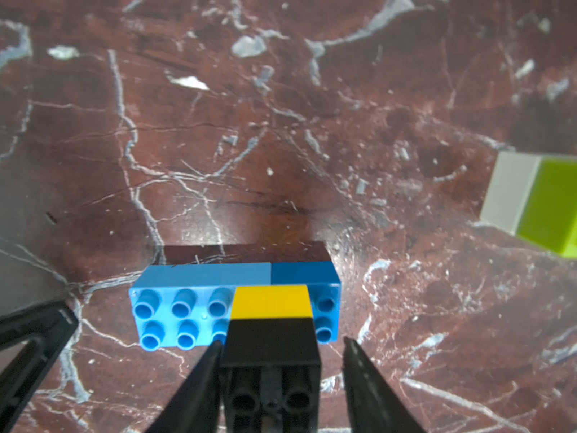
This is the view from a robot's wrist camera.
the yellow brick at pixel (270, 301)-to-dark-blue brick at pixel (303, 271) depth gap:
2.9 cm.
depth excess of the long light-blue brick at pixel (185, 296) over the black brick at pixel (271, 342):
3.1 cm.
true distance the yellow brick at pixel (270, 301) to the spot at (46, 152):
11.7 cm.
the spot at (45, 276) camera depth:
12.4 cm.
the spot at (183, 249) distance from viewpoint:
12.4 cm.
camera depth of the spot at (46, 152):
10.5 cm.
